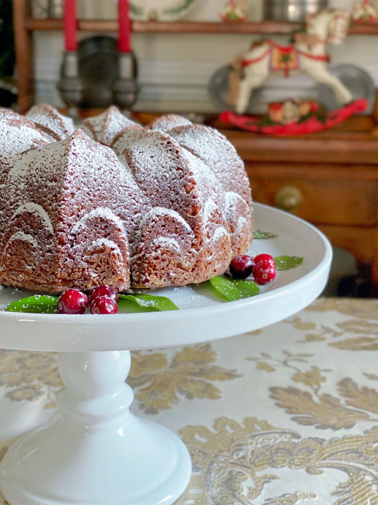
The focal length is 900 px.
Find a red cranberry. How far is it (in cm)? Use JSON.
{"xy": [72, 302], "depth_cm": 57.6}
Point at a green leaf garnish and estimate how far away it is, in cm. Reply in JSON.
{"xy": [145, 303], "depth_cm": 59.1}
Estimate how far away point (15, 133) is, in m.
0.642
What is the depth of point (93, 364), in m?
0.658
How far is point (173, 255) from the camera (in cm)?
62.2
